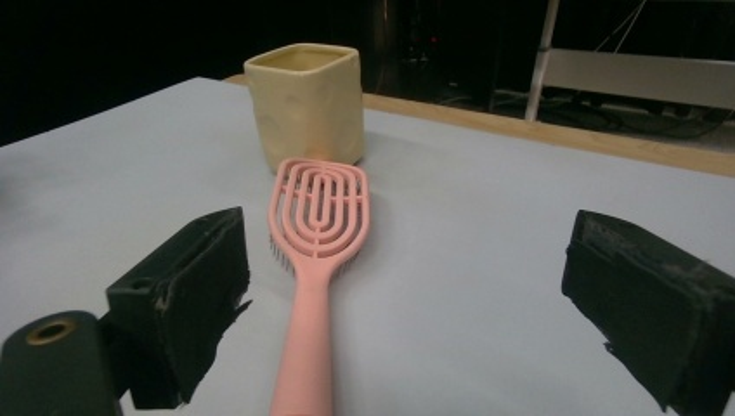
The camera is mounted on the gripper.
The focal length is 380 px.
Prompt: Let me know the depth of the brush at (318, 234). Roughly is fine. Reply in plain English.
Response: From the viewpoint of this photo, the brush at (318, 234) is 0.26 m away.

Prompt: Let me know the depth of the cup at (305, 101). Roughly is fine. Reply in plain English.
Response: From the viewpoint of this photo, the cup at (305, 101) is 0.31 m away.

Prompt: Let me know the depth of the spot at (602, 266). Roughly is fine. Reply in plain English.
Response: From the viewpoint of this photo, the spot at (602, 266) is 0.08 m away.

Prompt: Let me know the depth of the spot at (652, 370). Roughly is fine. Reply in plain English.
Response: From the viewpoint of this photo, the spot at (652, 370) is 0.07 m away.

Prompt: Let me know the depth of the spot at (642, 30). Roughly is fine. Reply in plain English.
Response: From the viewpoint of this photo, the spot at (642, 30) is 1.52 m away.

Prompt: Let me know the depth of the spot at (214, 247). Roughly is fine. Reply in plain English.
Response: From the viewpoint of this photo, the spot at (214, 247) is 0.08 m away.

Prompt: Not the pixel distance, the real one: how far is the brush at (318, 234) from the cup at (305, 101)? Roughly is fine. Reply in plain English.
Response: The vector from the brush at (318, 234) to the cup at (305, 101) has a length of 0.11 m.

